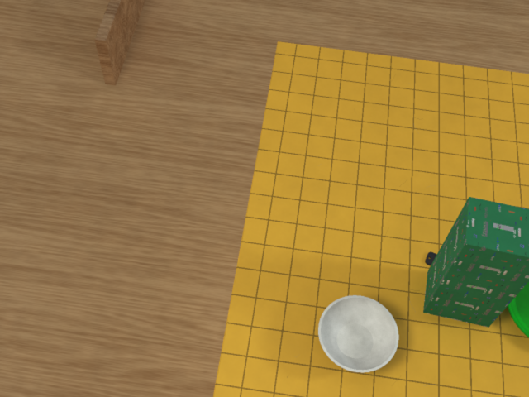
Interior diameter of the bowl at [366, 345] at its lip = 12 cm
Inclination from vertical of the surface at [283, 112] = 90°
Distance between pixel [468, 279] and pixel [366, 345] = 20 cm
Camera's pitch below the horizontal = 58°
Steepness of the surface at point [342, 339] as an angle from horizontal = 0°
